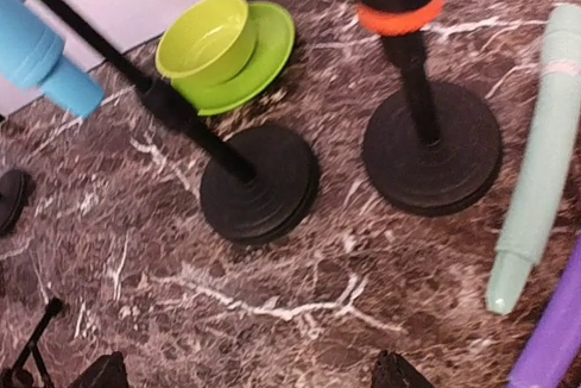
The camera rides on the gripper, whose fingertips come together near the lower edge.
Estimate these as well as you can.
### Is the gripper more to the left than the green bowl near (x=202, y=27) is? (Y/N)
N

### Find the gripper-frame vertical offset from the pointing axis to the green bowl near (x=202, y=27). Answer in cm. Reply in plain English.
The gripper should go 4.3 centimetres up.

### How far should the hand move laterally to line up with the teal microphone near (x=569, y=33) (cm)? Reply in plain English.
Maybe 23.2 centimetres to the right.

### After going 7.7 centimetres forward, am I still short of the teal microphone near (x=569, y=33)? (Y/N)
Y

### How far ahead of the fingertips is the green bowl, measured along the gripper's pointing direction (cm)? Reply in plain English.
Around 40.9 centimetres forward.

